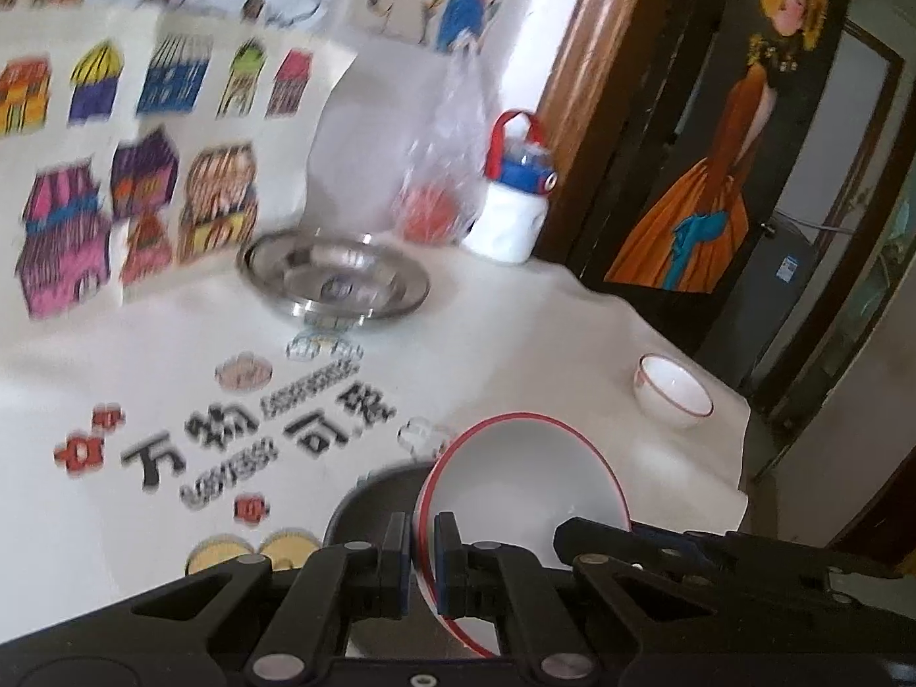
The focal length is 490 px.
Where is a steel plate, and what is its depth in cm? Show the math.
Position in the image: (340, 276)
Opposite edges: (238, 265), (425, 300)
Apparent size = √((425 − 238)² + (300 − 265)²) = 190 px
Real size ≈ 15.8 cm
Distance from the camera = focal length × real size ÷ apparent size = 490 × 15.8 ÷ 190 = 40.7 cm
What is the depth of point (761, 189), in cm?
105.9
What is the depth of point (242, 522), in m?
0.239
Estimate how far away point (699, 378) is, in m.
0.552
